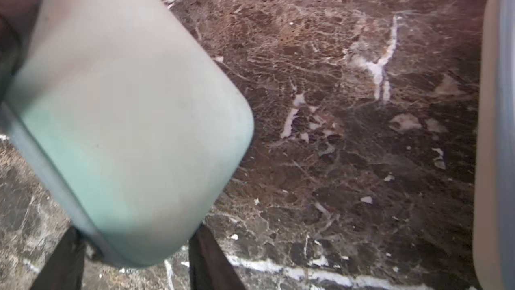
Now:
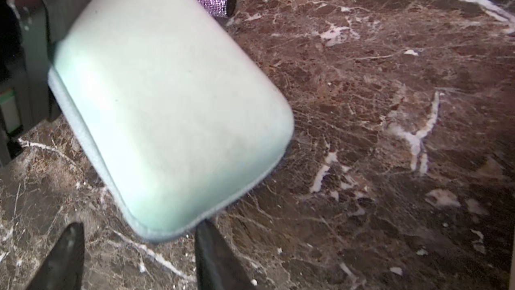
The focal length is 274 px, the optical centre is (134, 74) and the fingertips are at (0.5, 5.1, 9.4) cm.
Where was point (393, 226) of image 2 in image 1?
[362, 158]
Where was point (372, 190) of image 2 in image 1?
[340, 126]
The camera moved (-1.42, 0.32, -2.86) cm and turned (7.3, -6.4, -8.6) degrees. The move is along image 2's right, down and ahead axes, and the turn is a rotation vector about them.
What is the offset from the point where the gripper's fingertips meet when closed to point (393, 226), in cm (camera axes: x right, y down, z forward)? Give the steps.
Match in image 1: (362, 158)
Lens distortion: small, but non-square pixels can throw off triangulation
Depth by eye ≈ 20.0 cm
Right of the camera ≈ 19.0 cm
Down from the camera ≈ 10.4 cm
From the fingertips = (right, down, depth) − fingertips = (19.0, 10.4, 20.0) − (0.5, 5.1, 9.4) = (18.5, 5.3, 10.6) cm
Between the fingers? no
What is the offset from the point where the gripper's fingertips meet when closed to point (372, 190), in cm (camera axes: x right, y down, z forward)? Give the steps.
Match in image 1: (340, 126)
Lens distortion: small, but non-square pixels can throw off triangulation
Depth by eye ≈ 21.6 cm
Right of the camera ≈ 18.8 cm
Down from the camera ≈ 8.5 cm
From the fingertips = (right, down, depth) − fingertips = (18.8, 8.5, 21.6) − (0.5, 5.1, 9.4) = (18.3, 3.4, 12.2) cm
Between the fingers? no
